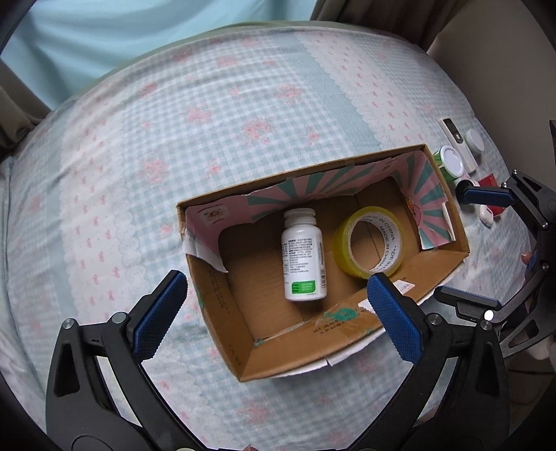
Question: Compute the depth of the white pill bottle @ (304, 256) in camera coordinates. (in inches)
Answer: 9.0 in

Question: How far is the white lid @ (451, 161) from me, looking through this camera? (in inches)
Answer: 11.7 in

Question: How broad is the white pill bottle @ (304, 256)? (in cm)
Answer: 4.7 cm

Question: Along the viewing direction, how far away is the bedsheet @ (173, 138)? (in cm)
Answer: 30.0 cm

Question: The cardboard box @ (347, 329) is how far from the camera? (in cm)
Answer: 17.8 cm

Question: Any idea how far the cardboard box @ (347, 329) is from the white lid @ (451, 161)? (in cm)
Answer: 35.9 cm

